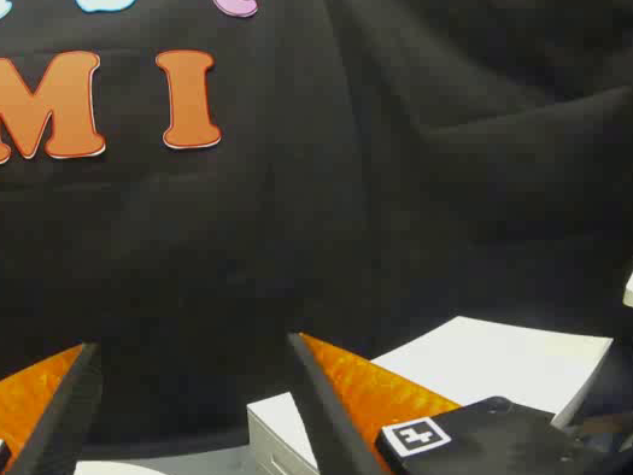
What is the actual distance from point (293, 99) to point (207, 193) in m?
0.492

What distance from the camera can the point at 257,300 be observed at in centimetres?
133.2

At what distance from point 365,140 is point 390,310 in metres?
0.766

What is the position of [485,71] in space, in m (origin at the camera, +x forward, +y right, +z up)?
(0.977, 0.547, 0.508)

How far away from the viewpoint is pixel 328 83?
4.419 feet

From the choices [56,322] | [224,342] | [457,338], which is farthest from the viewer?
[224,342]

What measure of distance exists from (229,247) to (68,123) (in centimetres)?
67.6

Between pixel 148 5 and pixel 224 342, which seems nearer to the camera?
pixel 148 5

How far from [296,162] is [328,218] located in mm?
261

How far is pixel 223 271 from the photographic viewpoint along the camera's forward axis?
4.089 ft

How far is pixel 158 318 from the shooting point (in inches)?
46.31

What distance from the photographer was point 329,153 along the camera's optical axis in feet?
4.517

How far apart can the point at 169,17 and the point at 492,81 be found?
1049 mm

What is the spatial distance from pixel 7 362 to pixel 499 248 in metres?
1.656

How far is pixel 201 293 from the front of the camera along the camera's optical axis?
4.023 ft

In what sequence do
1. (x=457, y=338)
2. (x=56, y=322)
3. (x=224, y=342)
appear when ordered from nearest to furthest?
(x=457, y=338) → (x=56, y=322) → (x=224, y=342)

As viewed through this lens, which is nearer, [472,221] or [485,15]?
[485,15]

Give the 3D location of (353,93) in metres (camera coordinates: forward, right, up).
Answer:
(1.403, 0.172, 0.615)

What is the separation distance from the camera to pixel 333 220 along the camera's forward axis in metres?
1.418

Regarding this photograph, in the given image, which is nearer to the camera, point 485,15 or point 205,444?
point 485,15

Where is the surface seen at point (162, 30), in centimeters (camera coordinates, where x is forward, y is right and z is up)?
(99.2, -45.1, 75.1)

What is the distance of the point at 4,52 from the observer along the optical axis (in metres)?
0.730

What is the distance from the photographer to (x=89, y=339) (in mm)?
1084
